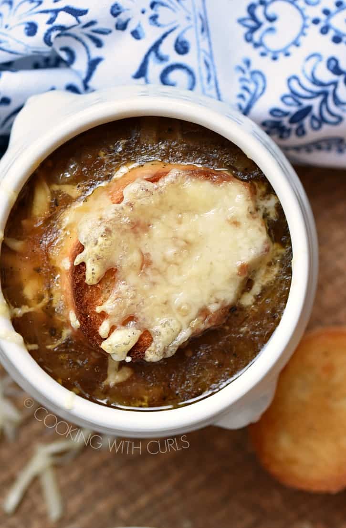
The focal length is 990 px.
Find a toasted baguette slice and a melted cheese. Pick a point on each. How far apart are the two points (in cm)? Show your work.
Toasted baguette slice: at (103, 289), depth ~ 32.0 cm
Melted cheese: at (171, 257), depth ~ 31.5 cm
Offset across the image ~ 2.4 cm
Depth offset = 32.0 - 31.5 = 0.5 cm
Total distance = sqrt(offset across the image**2 + depth offset**2) = sqrt(2.4**2 + 0.5**2) = 2.5 cm
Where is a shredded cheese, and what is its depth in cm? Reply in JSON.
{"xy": [45, 473], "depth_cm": 43.1}
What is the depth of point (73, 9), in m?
0.354
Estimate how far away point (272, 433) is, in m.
0.422
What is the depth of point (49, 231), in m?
0.329
